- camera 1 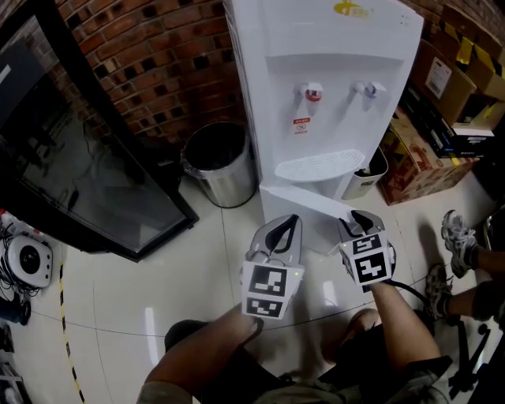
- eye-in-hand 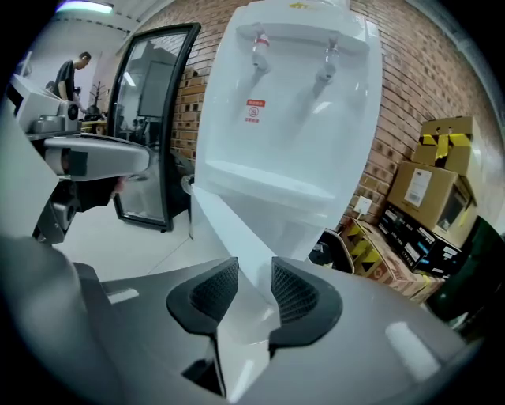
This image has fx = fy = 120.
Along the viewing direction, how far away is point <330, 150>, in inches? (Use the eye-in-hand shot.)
About 6.6 in.

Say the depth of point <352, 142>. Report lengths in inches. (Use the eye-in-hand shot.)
About 5.6 in.

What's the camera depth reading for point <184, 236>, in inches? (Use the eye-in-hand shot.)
About 22.5 in.

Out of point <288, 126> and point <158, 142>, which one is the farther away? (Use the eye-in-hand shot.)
Point <158, 142>.

